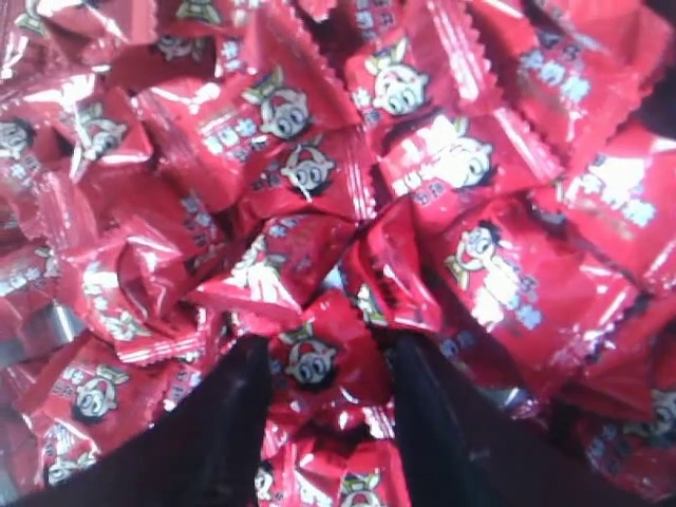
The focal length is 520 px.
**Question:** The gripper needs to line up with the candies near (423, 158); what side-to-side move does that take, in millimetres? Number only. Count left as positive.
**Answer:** -19

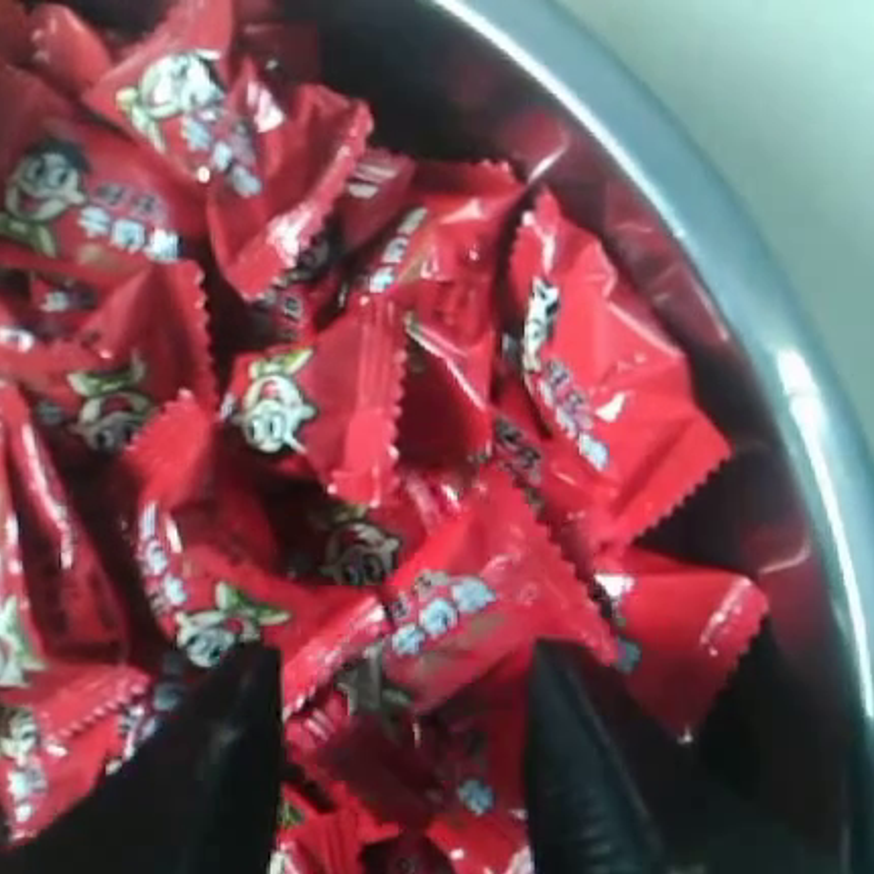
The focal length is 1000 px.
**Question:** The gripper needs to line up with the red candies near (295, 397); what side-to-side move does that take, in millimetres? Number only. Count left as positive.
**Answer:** 14

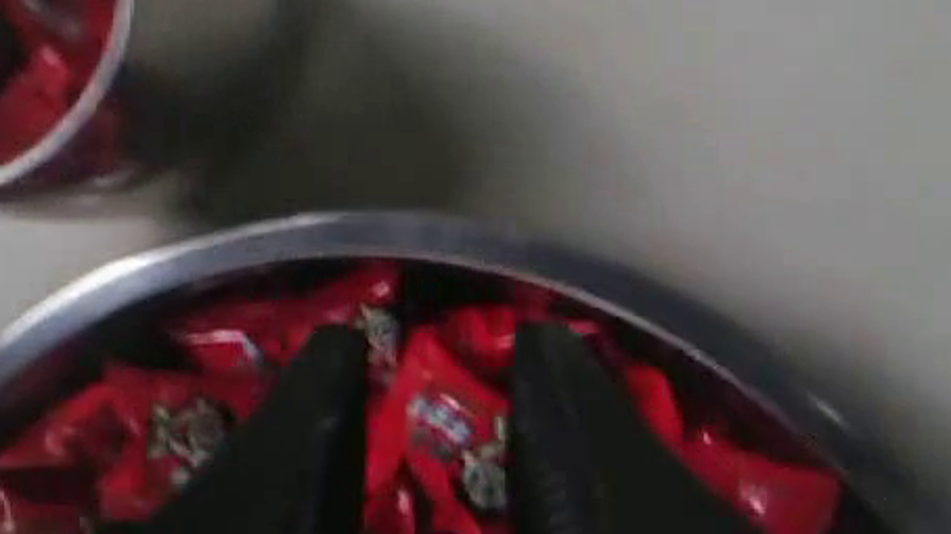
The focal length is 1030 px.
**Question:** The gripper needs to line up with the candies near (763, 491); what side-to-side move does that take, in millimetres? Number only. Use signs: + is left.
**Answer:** -53

